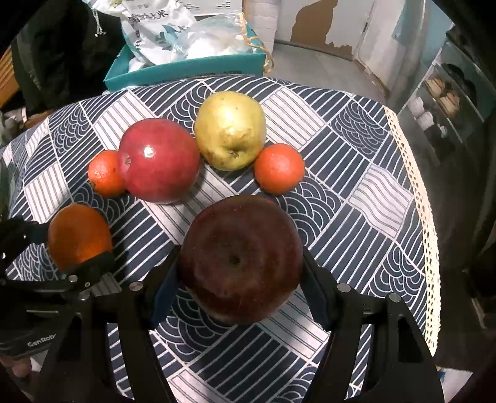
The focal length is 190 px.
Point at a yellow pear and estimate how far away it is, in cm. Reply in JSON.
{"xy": [231, 130], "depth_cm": 13.2}
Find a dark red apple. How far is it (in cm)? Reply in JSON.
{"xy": [241, 259], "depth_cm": 8.3}
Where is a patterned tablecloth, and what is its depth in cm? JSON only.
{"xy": [366, 192], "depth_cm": 17.7}
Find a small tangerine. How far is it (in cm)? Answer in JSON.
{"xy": [105, 178], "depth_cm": 14.1}
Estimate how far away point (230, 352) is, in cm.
12.1
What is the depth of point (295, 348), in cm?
12.3
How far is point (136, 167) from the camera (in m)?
0.127
